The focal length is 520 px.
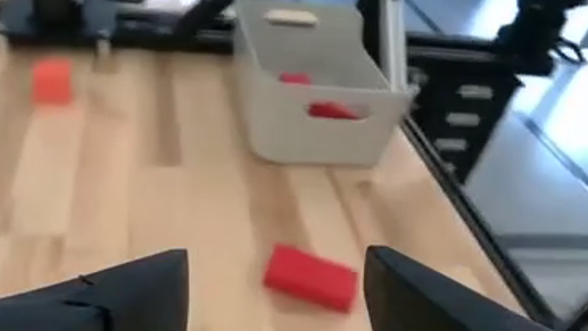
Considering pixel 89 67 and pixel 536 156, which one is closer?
pixel 89 67

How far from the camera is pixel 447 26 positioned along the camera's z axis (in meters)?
3.36

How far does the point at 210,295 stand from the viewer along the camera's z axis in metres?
0.34

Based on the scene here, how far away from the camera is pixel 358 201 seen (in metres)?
0.45

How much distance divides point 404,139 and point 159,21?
0.32 meters

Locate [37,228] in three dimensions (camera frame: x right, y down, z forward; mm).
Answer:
(-182, 44, 344)

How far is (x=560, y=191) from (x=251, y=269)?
223.2 cm

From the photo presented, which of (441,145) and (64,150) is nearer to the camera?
(64,150)

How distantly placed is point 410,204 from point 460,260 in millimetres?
66

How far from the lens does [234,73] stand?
587 millimetres

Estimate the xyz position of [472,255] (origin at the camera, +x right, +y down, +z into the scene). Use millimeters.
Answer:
(141, 72, 429)

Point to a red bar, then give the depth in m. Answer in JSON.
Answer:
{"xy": [309, 277], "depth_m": 0.351}

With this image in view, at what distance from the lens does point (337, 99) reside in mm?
442

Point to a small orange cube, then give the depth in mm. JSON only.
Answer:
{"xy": [48, 80], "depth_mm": 462}

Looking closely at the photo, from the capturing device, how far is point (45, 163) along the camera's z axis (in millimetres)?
399

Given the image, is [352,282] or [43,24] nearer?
[352,282]

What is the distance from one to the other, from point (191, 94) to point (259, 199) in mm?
168

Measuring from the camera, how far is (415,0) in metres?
3.60

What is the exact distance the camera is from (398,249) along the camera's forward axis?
16.36 inches
